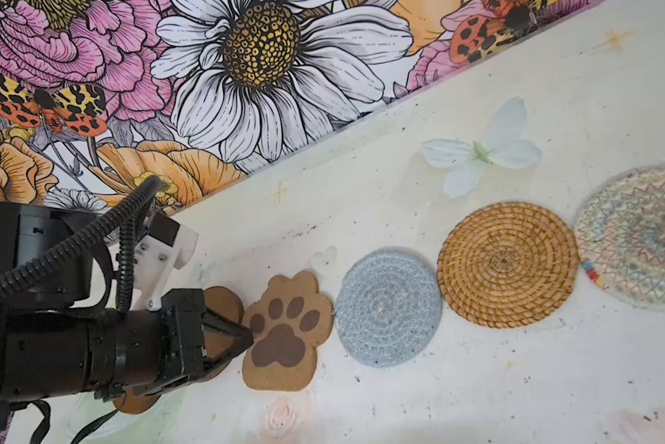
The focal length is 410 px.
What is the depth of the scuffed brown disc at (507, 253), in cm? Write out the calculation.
True span ≈ 10.5 cm
Opposite edges: (507, 202), (507, 327)
Apparent span = 327 - 202 = 125 px
Distance = focal length * true span / apparent span = 410 * 10.5 / 125 = 34.4 cm
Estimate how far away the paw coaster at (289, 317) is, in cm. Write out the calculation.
True span ≈ 11.3 cm
Opposite edges: (287, 390), (288, 278)
Apparent span = sqrt((288 - 287)^2 + (390 - 278)^2) = 112 px
Distance = focal length * true span / apparent span = 410 * 11.3 / 112 = 41.4 cm
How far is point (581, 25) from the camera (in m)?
0.400
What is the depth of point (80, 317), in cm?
29.7
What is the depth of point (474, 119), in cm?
42.0
